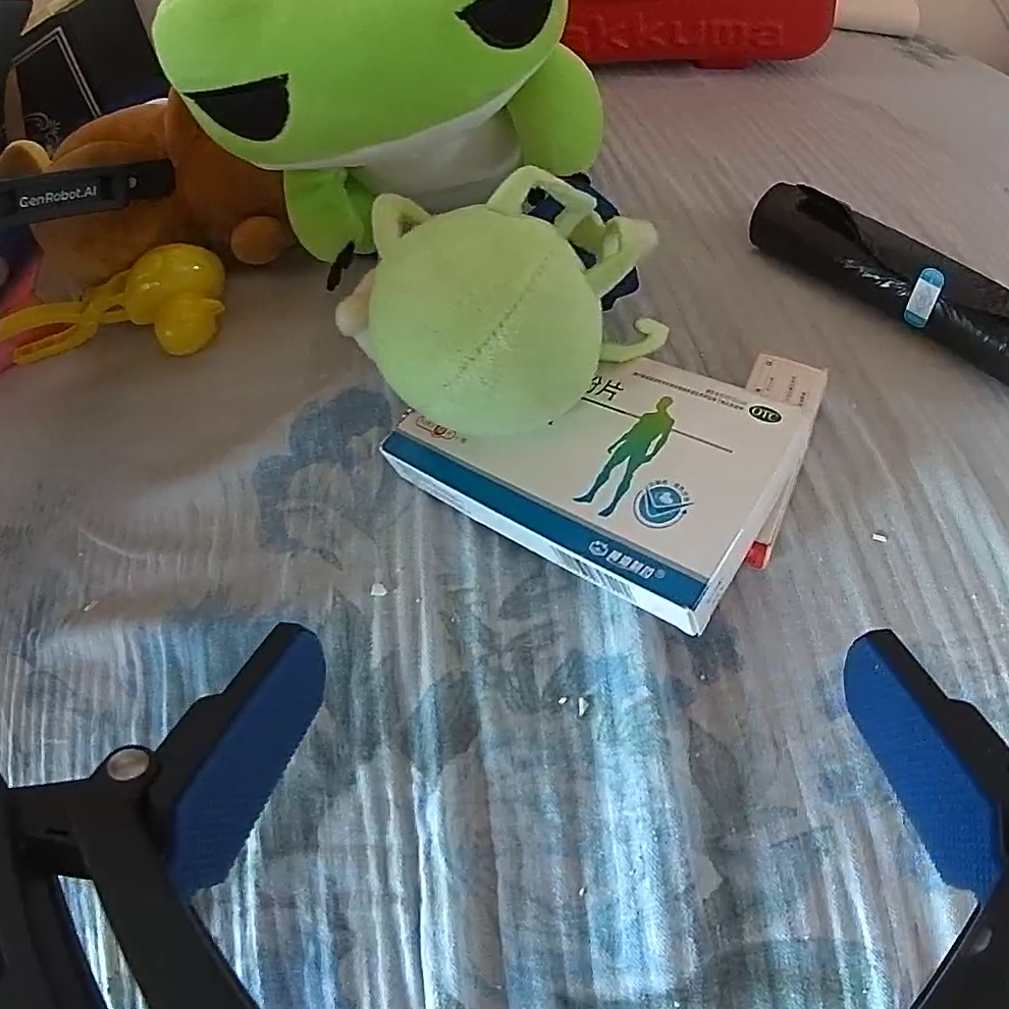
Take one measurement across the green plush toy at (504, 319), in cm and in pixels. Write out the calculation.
Actual size ≈ 6.2 cm
Endpoints: (482, 205), (526, 429)
Apparent size = √((526 − 482)² + (429 − 205)²) = 228 px
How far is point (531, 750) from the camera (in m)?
0.16
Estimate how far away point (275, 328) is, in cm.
26.8
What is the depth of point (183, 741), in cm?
7.2
